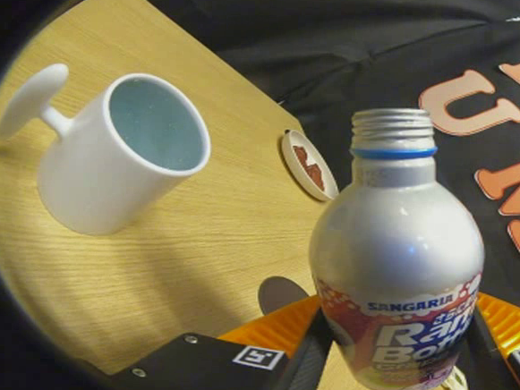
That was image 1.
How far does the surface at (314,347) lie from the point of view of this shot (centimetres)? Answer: 10.2 centimetres, roughly.
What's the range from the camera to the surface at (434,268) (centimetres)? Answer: 7.2 centimetres or so.
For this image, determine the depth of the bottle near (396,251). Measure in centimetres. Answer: Roughly 7.6 centimetres.
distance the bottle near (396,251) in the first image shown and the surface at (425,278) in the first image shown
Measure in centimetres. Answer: ~1.3 centimetres
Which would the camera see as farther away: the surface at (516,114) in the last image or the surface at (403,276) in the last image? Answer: The surface at (516,114) in the last image lies farther out.
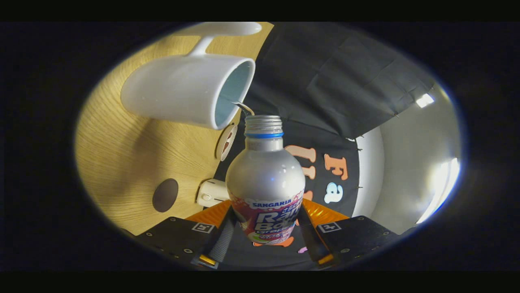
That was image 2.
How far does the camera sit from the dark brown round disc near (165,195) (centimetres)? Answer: Close to 19.7 centimetres.
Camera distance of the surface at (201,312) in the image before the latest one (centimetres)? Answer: Close to 23.2 centimetres.
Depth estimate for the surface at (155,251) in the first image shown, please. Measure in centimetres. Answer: That's 23.2 centimetres.
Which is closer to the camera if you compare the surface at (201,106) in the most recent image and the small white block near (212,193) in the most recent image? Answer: Pretty sure it's the surface at (201,106) in the most recent image.
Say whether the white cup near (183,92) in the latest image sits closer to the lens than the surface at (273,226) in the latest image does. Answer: yes
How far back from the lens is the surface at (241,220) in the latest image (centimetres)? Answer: That's 10.7 centimetres.
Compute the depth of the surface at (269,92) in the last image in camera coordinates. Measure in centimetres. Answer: It's about 76.9 centimetres away.
